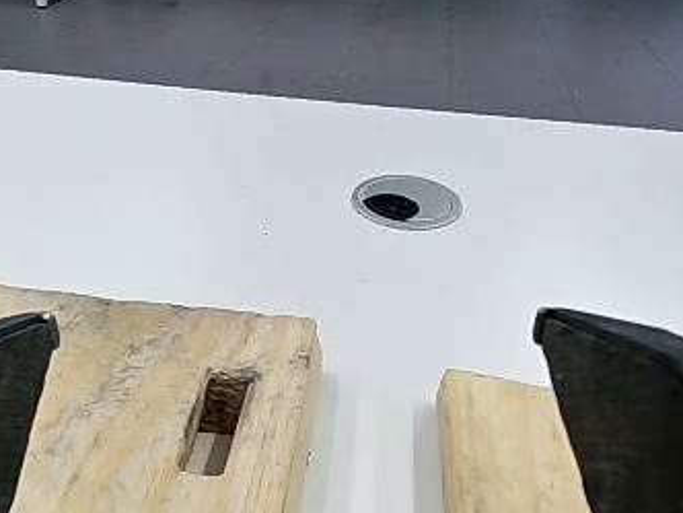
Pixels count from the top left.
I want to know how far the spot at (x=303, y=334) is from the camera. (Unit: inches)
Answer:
Somewhere near 8.4 in.
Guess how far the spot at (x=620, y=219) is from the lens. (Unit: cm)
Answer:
Estimated at 34.5 cm.
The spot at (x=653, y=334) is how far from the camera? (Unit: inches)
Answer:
Estimated at 3.2 in.
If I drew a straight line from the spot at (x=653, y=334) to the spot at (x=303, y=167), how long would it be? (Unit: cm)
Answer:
About 30.9 cm.
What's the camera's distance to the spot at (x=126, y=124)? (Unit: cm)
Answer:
I'd estimate 41.5 cm.
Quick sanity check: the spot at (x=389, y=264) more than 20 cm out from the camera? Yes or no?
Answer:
Yes
